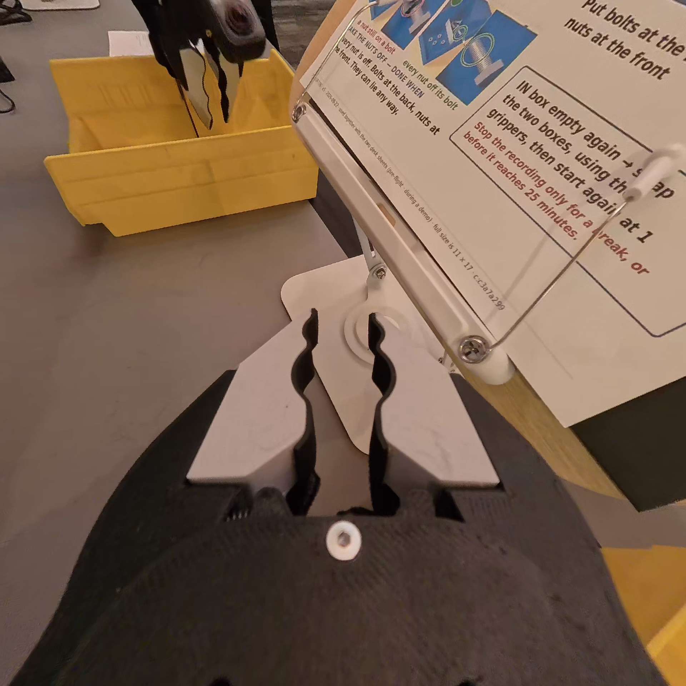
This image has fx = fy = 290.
| farther-by the point at (318,83) vs the point at (475,123) | 65 millimeters |
| the point at (198,220) camera range | 378 millimeters |
| larger camera distance the point at (650,142) or the point at (331,398) | the point at (331,398) |
| depth to the point at (428,250) | 144 millimeters |
| depth to the point at (195,607) | 42 millimeters |
